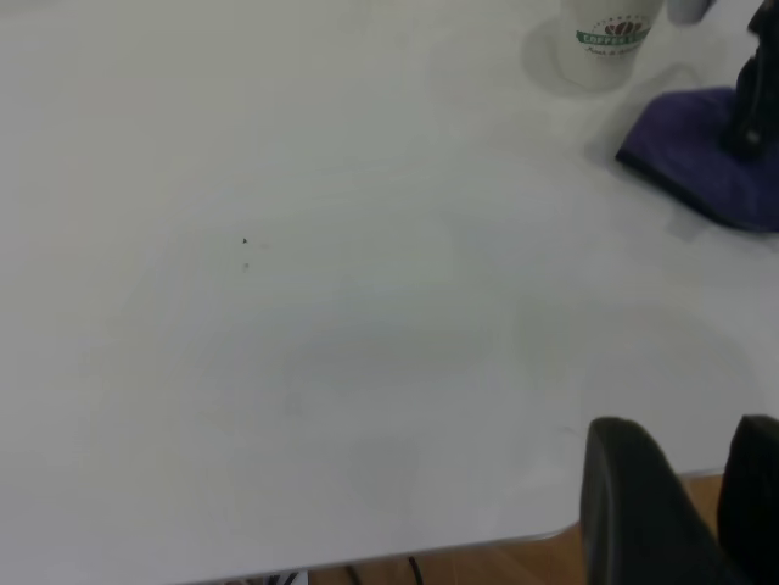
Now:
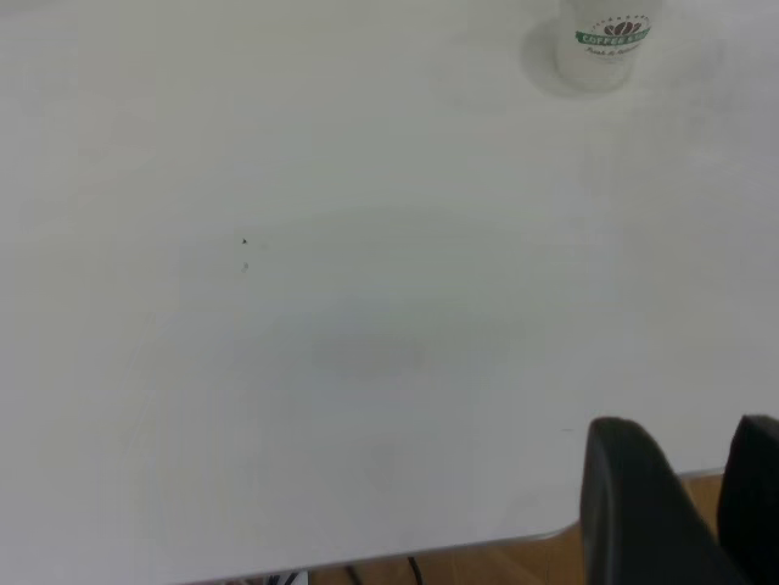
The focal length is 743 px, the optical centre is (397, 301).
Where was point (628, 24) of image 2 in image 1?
[629, 24]
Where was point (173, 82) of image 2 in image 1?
[173, 81]
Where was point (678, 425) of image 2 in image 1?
[678, 426]
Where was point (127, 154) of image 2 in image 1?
[126, 153]
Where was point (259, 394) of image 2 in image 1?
[259, 394]
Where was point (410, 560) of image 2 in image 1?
[410, 560]
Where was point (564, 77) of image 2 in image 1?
[564, 77]
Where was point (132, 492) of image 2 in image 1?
[131, 492]
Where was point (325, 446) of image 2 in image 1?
[325, 446]
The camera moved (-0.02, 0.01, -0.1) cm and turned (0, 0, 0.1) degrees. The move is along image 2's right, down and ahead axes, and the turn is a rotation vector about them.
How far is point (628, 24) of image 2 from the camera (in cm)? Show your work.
In image 1: (629, 24)
Lens distortion: small
With the camera's turn undone = (629, 24) rotated by (0, 0, -0.1) degrees = (629, 24)
Disparity in x = 629 - 628 = 1 px, too small to triangulate
Depth by eye ≈ 55.2 cm
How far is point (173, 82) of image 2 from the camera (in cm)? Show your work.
In image 1: (173, 81)
Lens distortion: small
With the camera's turn undone = (173, 81) rotated by (0, 0, -0.1) degrees = (173, 81)
Disparity in y = 81 - 82 = -1 px, too small to triangulate
Depth by eye ≈ 63.2 cm
